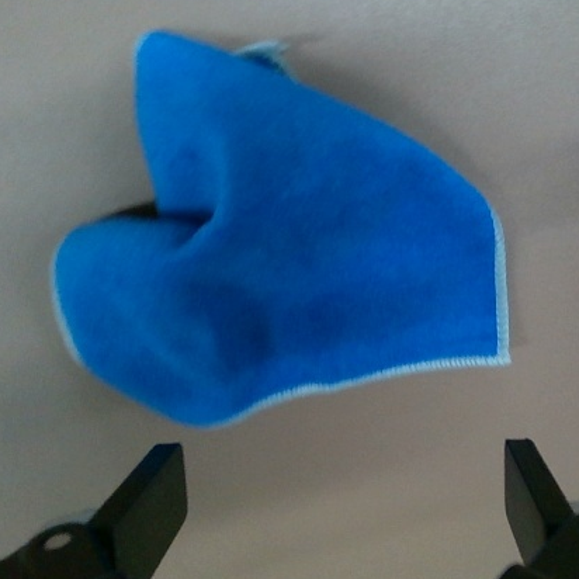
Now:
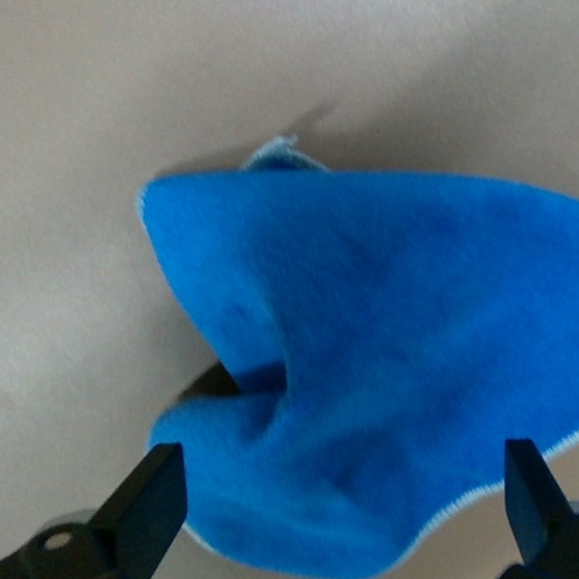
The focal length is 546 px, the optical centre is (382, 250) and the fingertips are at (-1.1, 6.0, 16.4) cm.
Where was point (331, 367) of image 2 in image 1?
[250, 218]
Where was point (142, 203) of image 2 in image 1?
[140, 45]
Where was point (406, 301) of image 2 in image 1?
[320, 199]
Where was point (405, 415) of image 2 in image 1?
[282, 297]
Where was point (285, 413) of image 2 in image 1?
[203, 238]
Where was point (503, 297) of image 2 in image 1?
[390, 235]
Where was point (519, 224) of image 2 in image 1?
[422, 182]
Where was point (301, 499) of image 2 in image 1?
[180, 322]
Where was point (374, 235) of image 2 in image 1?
[316, 141]
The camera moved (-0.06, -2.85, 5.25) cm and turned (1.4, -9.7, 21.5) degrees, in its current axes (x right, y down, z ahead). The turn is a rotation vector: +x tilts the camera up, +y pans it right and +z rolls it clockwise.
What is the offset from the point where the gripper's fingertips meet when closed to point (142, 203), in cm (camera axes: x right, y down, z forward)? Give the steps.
Same point in image 1: (140, 45)
Lens distortion: small
Without the rotation = (140, 45) rotated by (-1.4, 9.7, -21.5) degrees = (193, 152)
Disparity in x = 193 − 142 = 51 px
Pixels from centre = 193 − 382 = -189 px
Depth = (focal length × move right − pixels from centre × move ahead) ÷ disparity = (546 × (-0.06) − (-189) × 5.25) ÷ 51 = (-32.76 − (-992.25)) ÷ 51 = 959.49 ÷ 51 = 18.8 cm
Right of the camera = (x − centre x) × depth ÷ focal length = (142 − 382) × 18.8 ÷ 546 = -8.3 cm
Down from the camera = (y − centre y) × depth ÷ focal length = (203 − 250) × 18.8 ÷ 546 = -1.6 cm
From the fingertips = (right, down, depth) − fingertips = (-8.3, -1.6, 18.8) − (-1.1, 6.0, 16.4) = (-7.2, -7.6, 2.4) cm
Between the fingers? no
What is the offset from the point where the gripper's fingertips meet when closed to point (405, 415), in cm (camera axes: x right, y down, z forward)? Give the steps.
Same point in image 1: (282, 297)
Lens distortion: small
Without the rotation = (282, 297) rotated by (-1.4, 9.7, -21.5) degrees = (400, 325)
Disparity in y = 325 − 415 = -90 px
Pixels from centre = 325 − 250 = 75 px
Depth = (focal length × move down − pixels from centre × move ahead) ÷ disparity = (546 × (-2.85) − 75 × 5.25) ÷ (-90) = (-1556.1 − 393.75) ÷ (-90) = -1949.85 ÷ (-90) = 21.7 cm
Right of the camera = (x − centre x) × depth ÷ focal length = (405 − 382) × 21.7 ÷ 546 = 0.9 cm
Down from the camera = (y − centre y) × depth ÷ focal length = (415 − 250) × 21.7 ÷ 546 = 6.6 cm
From the fingertips = (right, down, depth) − fingertips = (0.9, 6.6, 21.7) − (-1.1, 6.0, 16.4) = (2.0, 0.6, 5.3) cm
Between the fingers? no
